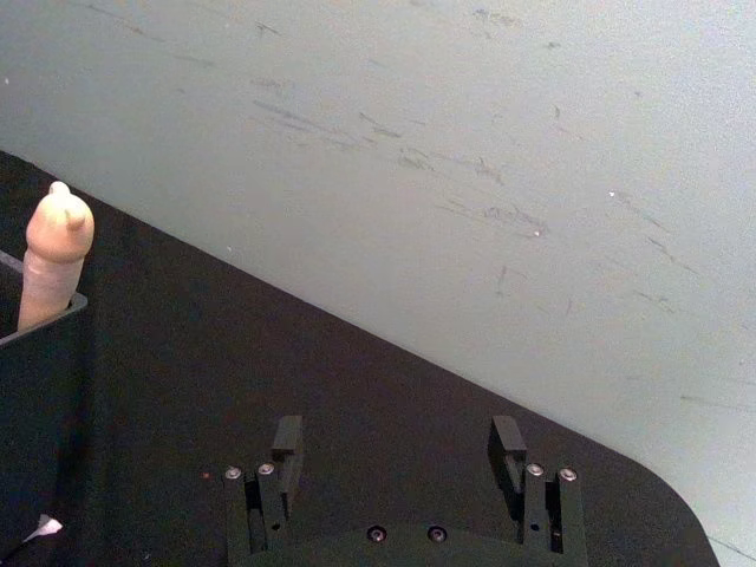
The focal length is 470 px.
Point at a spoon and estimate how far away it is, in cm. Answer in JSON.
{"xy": [57, 248], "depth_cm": 14.0}
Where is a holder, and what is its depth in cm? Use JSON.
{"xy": [43, 389], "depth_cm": 16.3}
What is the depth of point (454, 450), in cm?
35.8
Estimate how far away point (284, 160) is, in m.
0.423
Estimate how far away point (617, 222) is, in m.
0.363
